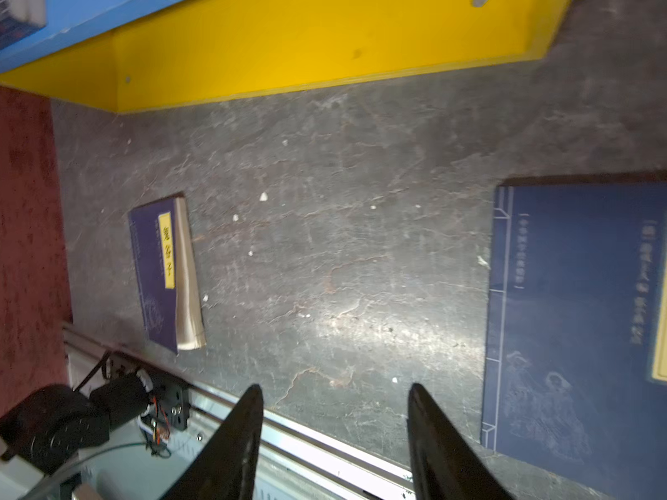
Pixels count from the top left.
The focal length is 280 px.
lens-to-point at [37, 478] distance:
11.6 inches.
camera-to-point at [461, 366] distance:
9.1 inches.
distance from the point at [20, 16] to the point at [37, 478]:
15.8 inches.
depth order the point at [202, 386] vs the point at [461, 291] - farther:
The point at [202, 386].
